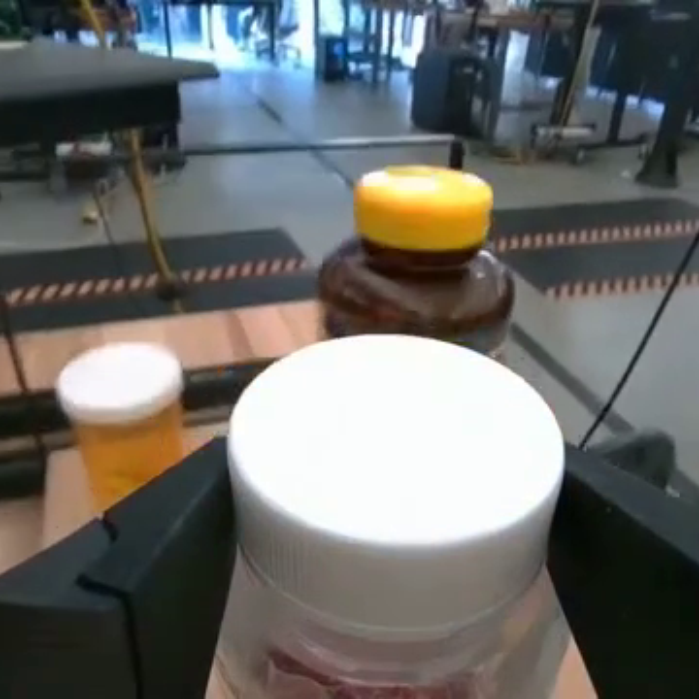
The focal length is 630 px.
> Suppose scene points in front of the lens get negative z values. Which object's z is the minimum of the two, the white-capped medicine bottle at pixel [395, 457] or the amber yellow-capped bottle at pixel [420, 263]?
The amber yellow-capped bottle.
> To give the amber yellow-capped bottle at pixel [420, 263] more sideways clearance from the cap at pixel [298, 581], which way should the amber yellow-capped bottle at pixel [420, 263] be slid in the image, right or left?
Right.
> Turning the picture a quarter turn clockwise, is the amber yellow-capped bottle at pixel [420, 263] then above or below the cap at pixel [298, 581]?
Below.
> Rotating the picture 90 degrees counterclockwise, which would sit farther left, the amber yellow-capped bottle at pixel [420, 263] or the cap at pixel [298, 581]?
The amber yellow-capped bottle.
